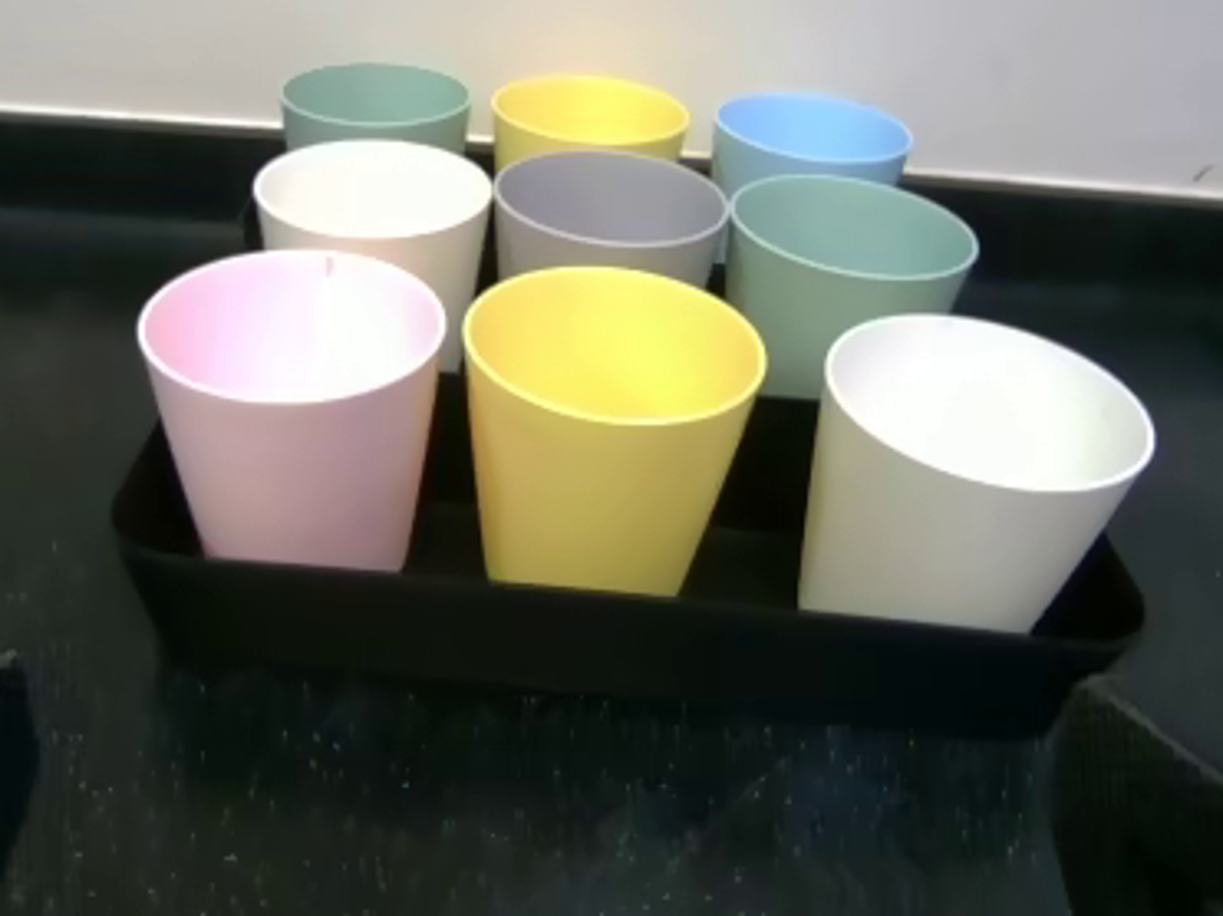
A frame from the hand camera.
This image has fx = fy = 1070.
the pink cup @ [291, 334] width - 65 mm
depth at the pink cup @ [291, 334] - 294 mm
